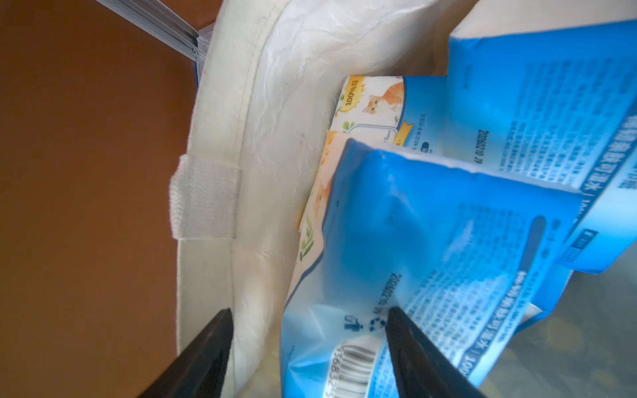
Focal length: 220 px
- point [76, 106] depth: 12 in
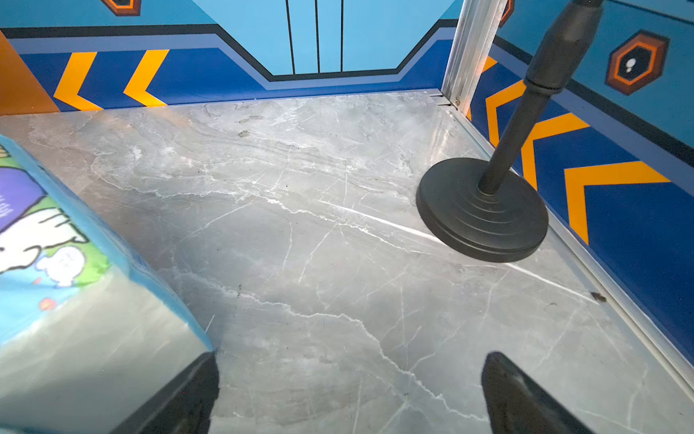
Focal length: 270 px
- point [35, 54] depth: 13 in
